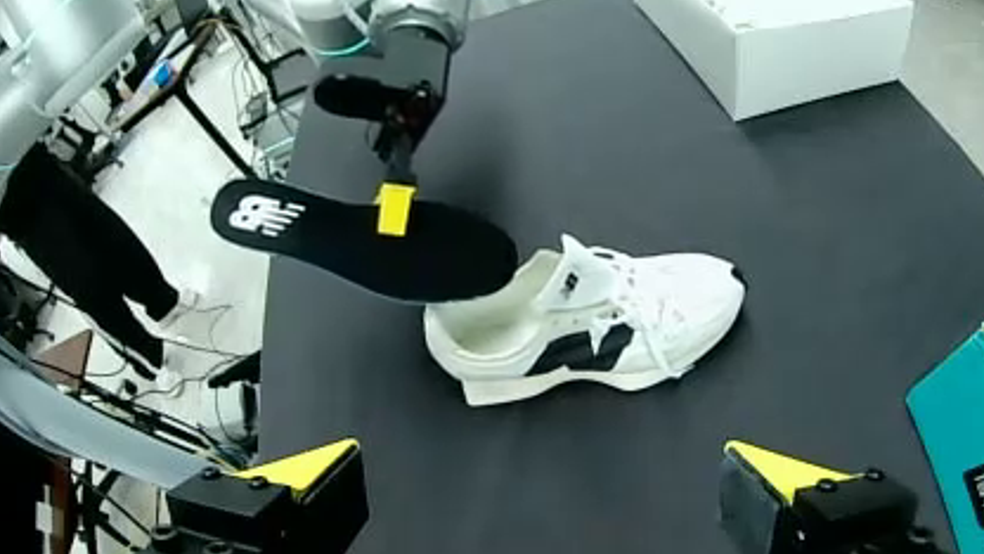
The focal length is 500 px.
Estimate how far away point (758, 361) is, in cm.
43.3
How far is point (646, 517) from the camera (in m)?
0.384
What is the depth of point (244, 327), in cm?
165.2
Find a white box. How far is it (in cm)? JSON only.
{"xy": [805, 29], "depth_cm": 48.1}
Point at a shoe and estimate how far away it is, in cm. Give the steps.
Pixel: (606, 316)
Opposite edges: (427, 331), (740, 299)
Apparent size = √((740 − 427)² + (331 − 299)²) = 315 px
Actual size ≈ 27.6 cm
Distance from the camera = focal length × actual size / apparent size = 500 × 27.6 / 315 = 43.8 cm
